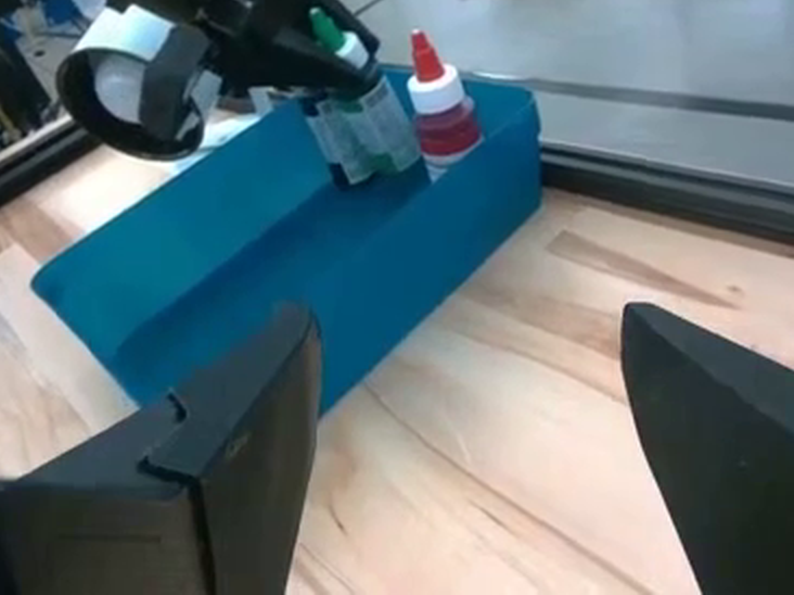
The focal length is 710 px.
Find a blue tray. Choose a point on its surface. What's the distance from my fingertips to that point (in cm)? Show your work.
Where the fingertips would meet: pixel (474, 329), depth ≈ 10.9 cm
Blue tray: pixel (246, 237), depth ≈ 47.7 cm
Forward = object depth − fingertip depth = 47.7 − 10.9 = 36.8 cm
Right of the fingertips ≈ -11.8 cm
Down from the fingertips ≈ 0.1 cm
Distance = √(forward² + right² + down²) = √(36.8² + (-11.8)² + 0.1²) = 38.6 cm
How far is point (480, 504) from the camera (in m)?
0.272
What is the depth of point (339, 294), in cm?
31.5
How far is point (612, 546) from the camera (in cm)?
24.3
